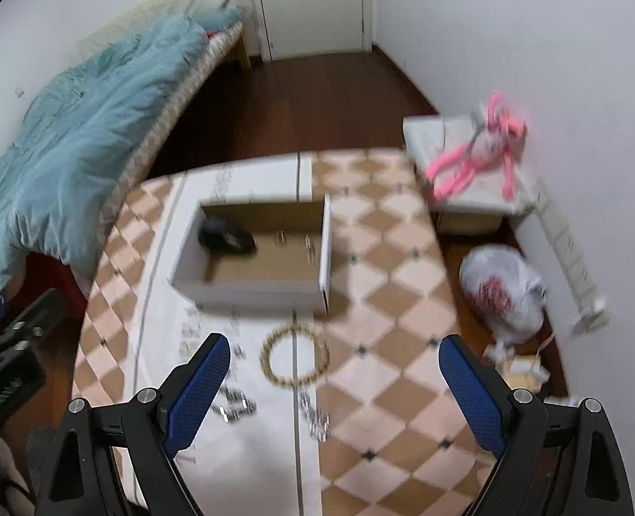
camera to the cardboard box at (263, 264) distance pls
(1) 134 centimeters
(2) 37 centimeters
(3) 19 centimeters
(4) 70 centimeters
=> (2)
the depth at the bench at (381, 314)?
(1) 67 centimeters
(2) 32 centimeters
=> (2)
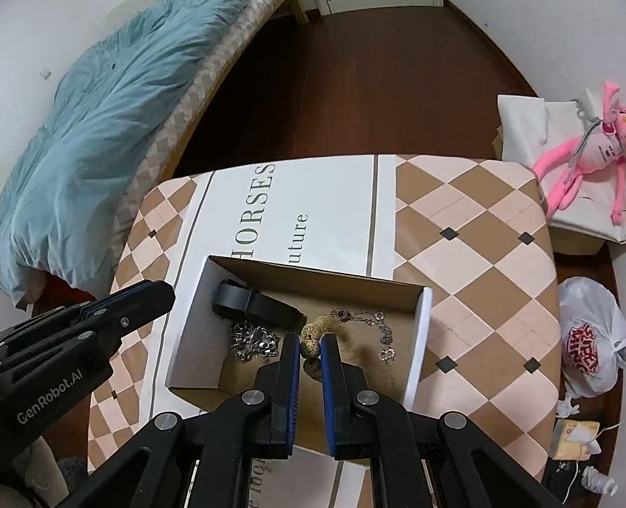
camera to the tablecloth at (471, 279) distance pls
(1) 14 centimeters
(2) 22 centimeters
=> (2)
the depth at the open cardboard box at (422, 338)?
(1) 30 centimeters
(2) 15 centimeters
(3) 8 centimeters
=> (2)
